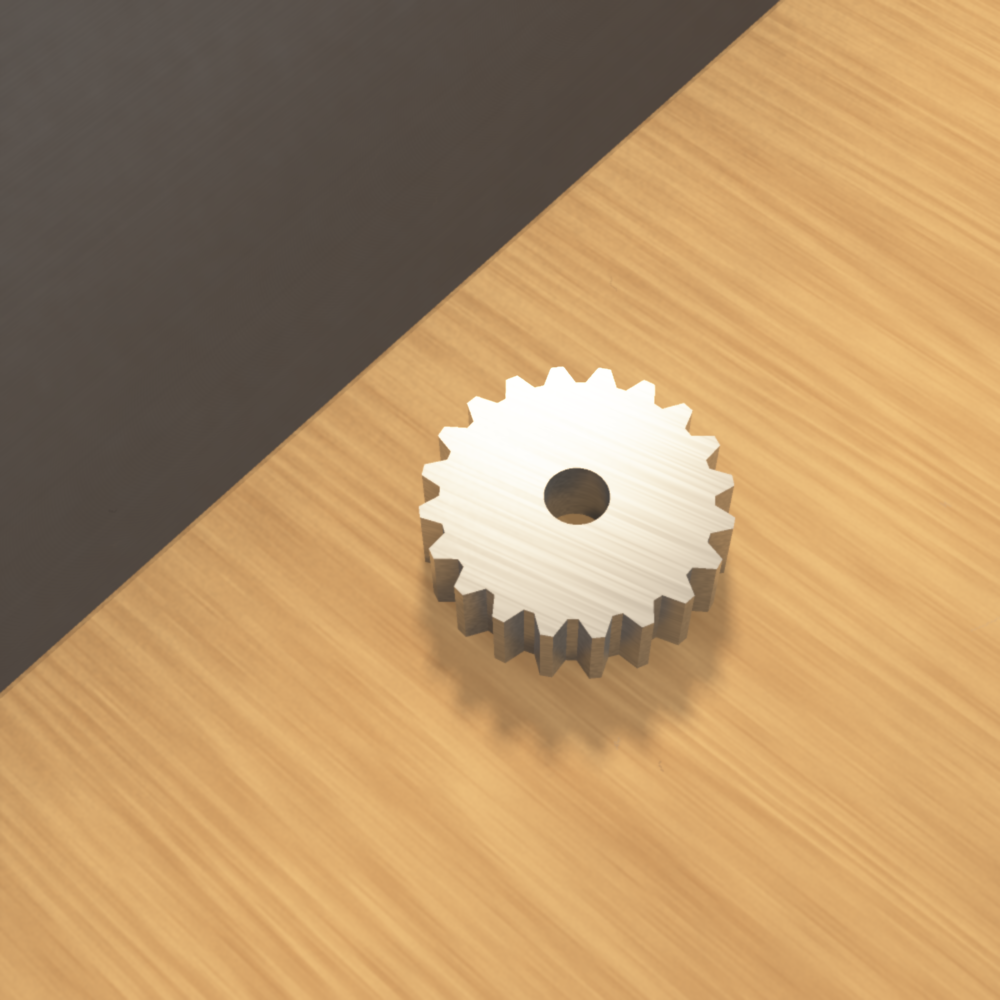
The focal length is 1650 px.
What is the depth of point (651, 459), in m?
0.289
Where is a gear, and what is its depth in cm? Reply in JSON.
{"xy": [555, 563], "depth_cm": 27.9}
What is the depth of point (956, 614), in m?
0.291
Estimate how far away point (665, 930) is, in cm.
26.3
